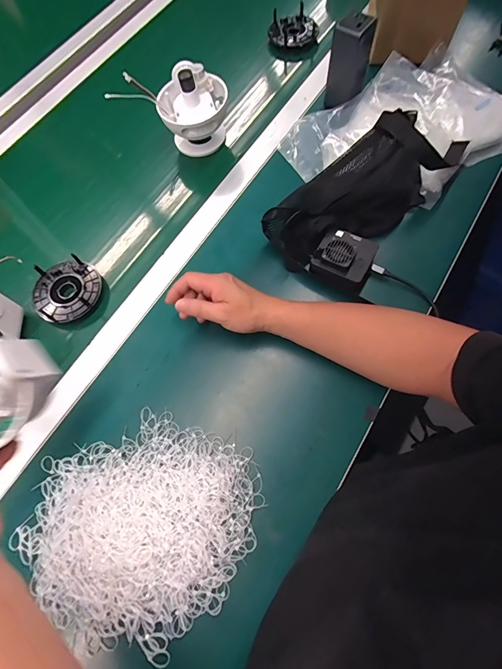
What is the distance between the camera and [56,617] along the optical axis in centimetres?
38.7

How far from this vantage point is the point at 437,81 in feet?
1.78

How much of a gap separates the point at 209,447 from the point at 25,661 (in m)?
0.24

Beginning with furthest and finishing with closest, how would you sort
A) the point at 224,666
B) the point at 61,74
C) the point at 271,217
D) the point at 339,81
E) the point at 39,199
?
the point at 39,199 → the point at 61,74 → the point at 339,81 → the point at 271,217 → the point at 224,666

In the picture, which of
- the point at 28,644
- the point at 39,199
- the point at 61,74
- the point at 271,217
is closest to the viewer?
the point at 28,644

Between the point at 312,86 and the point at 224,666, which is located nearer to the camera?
the point at 224,666

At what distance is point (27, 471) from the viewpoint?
45.0 cm

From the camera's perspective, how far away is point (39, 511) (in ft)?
1.39

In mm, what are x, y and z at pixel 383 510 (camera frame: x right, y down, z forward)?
(115, 152, 305)

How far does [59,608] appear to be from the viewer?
0.39m

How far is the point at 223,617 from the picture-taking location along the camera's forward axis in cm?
38.2

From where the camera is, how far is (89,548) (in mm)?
382

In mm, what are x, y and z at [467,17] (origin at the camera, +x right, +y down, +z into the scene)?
(400, -585, 650)

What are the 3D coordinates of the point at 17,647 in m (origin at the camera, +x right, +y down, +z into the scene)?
(-0.184, 0.246, 0.277)

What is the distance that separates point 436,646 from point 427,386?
0.858 feet

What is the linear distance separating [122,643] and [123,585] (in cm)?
6.5

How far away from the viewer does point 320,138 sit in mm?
575

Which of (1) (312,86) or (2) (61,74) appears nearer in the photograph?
(1) (312,86)

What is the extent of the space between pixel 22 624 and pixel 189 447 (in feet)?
0.69

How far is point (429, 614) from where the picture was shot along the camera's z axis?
0.20 m

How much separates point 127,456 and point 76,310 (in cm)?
22.4

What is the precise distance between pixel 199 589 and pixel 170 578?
0.04 m
